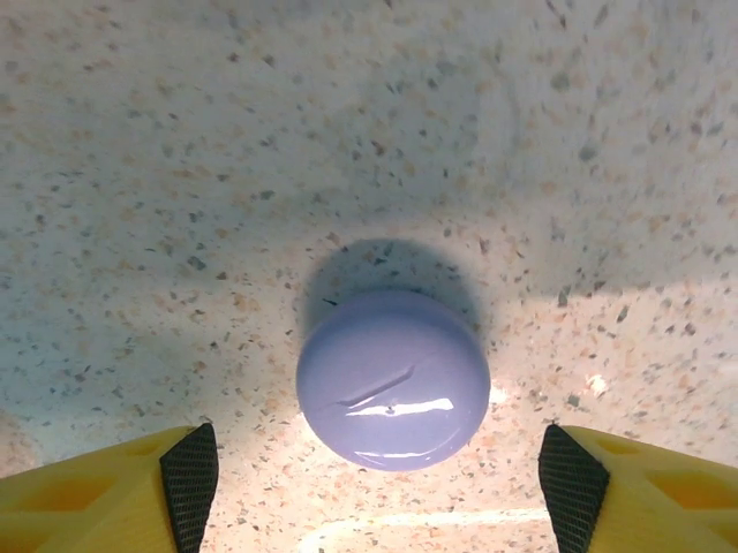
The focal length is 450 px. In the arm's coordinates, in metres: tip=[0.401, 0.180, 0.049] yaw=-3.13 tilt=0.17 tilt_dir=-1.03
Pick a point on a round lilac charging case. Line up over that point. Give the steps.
Round lilac charging case: pixel (392, 378)
Going straight down, the gripper lands at: (382, 403)
Error right in the image: about 0.003 m
Error up in the image: about 0.006 m
Image right, in the arm's axes = (cos(yaw), sin(yaw)) = (cos(-3.13), sin(-3.13)) = (-1.000, -0.012)
Image up, in the arm's axes = (-sin(yaw), cos(yaw)) = (0.012, -1.000)
Move = error right * image right + error up * image up = 0.003 * (-1.000, -0.012) + 0.006 * (0.012, -1.000) = (-0.003, -0.006) m
Target = tip + move = (0.401, 0.180) + (-0.003, -0.006) = (0.398, 0.174) m
Length of the move = sqrt((-0.003)^2 + (-0.006)^2) = 0.007 m
Already lined up (within 0.02 m)? 0.007 < 0.02, so yes
